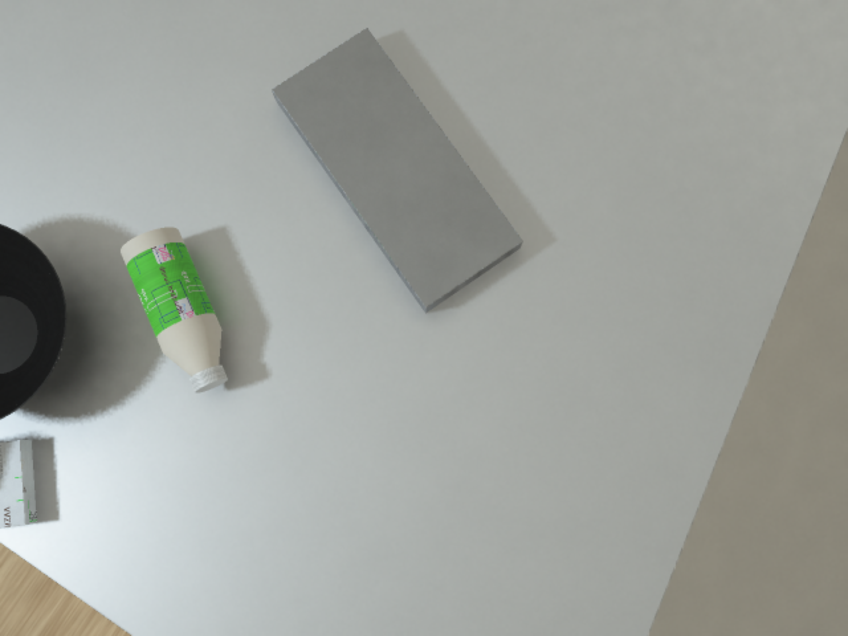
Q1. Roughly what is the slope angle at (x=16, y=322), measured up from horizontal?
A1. Approximately 0°

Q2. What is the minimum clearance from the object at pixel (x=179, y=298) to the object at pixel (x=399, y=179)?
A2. Approximately 14.1 cm

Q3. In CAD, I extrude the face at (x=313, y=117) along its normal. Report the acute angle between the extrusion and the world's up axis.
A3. Approximately 0°

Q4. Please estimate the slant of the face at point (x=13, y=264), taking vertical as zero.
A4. Approximately 39°

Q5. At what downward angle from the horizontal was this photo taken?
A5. Approximately 81°

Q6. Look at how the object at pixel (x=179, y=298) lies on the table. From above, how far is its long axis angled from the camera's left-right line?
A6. Approximately 65°

